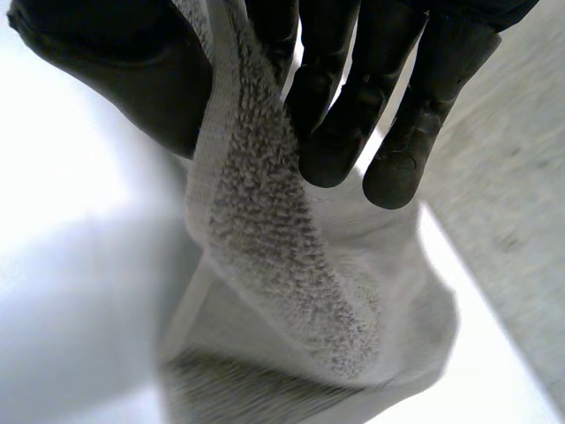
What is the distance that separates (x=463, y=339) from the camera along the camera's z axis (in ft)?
1.33

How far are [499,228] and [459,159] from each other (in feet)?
0.41

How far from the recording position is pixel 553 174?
1.582 feet

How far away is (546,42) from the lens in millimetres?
493

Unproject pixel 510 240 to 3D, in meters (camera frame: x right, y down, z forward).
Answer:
(0.345, 0.047, 0.514)

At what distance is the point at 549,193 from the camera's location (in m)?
0.48

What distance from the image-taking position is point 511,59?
0.52m

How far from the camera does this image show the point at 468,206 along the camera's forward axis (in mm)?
554

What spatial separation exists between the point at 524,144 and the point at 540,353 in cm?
30.0

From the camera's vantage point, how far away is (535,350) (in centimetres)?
49.0

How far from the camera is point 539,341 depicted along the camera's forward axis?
0.49 metres

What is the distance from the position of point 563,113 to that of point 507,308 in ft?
0.95

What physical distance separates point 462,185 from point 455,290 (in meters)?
0.18

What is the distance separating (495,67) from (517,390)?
0.46 meters

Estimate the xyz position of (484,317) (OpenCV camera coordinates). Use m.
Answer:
(0.289, 0.153, 0.487)

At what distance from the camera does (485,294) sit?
0.53 m

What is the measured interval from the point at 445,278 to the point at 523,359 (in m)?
0.17

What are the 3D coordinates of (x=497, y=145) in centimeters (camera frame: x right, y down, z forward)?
(33.5, -9.8, 52.9)
